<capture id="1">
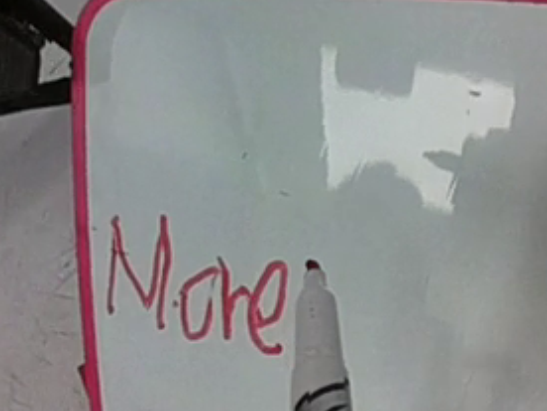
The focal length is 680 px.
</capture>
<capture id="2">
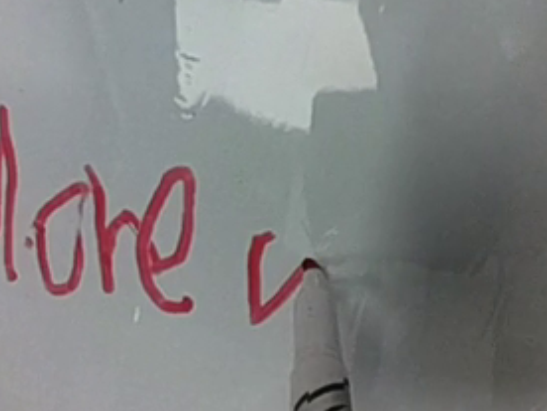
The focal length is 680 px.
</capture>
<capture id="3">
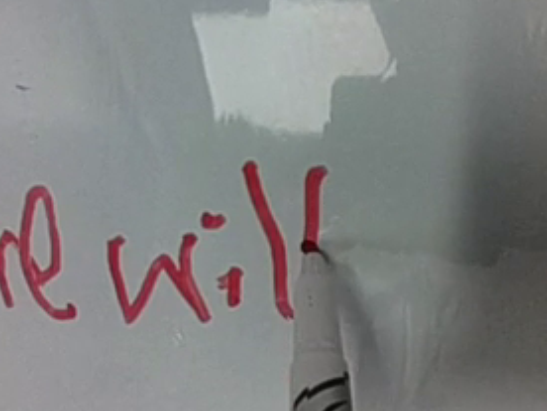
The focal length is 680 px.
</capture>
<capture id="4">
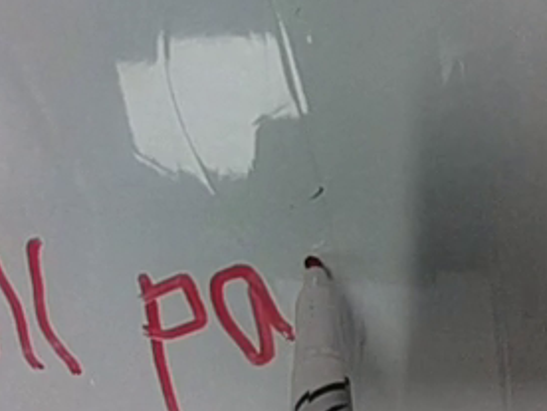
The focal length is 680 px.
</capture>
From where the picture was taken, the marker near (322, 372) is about 11.5 centimeters away.
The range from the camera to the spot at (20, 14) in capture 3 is 13.9 centimeters.
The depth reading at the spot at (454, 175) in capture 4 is 13.4 centimeters.
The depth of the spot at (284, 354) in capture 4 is 15.3 centimeters.
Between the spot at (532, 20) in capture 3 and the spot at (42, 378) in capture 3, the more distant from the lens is the spot at (42, 378) in capture 3.
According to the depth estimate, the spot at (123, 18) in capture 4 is 13.3 centimeters from the camera.
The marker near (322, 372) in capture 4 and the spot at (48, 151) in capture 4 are 7.7 centimeters apart.
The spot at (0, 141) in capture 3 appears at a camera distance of 15.3 centimeters.
